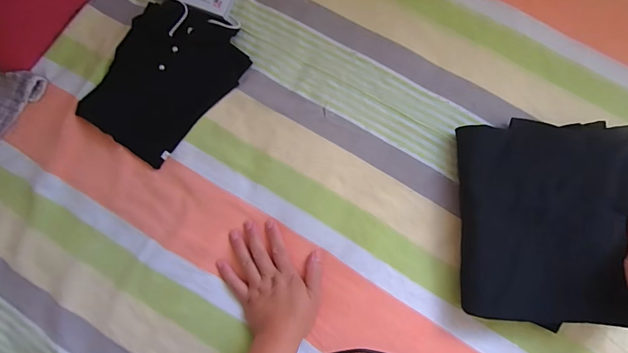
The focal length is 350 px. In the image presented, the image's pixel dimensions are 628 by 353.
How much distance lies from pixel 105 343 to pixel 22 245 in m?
0.197

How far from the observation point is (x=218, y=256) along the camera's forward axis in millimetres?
521

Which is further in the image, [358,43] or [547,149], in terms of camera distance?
[358,43]

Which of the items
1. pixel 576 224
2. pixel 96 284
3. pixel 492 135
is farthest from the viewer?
pixel 96 284

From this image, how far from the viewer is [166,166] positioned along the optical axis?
0.540 metres

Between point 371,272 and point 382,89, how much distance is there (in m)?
0.271

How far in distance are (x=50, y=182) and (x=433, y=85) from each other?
22.93 inches

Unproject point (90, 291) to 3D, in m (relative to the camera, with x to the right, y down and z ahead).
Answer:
(-0.315, 0.163, 0.522)

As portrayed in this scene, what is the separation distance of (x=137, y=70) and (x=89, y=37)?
0.116 meters

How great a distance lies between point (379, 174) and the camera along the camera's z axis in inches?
20.19

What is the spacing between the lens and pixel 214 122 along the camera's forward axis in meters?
0.538

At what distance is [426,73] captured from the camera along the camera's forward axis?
1.713ft

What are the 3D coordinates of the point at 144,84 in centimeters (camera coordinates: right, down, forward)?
(-25.3, -13.9, 53.9)

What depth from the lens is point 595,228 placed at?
1.372 ft

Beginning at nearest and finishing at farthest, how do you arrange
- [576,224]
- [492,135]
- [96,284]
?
[576,224] → [492,135] → [96,284]

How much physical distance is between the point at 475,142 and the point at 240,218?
0.349m

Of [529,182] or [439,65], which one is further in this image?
[439,65]

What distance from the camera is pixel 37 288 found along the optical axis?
536 millimetres

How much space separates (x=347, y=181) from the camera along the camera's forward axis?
1.691ft

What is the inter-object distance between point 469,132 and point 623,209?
0.659ft

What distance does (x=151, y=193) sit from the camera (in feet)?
1.778

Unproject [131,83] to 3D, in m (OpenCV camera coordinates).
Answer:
(-0.273, -0.141, 0.540)

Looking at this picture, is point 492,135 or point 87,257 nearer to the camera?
point 492,135
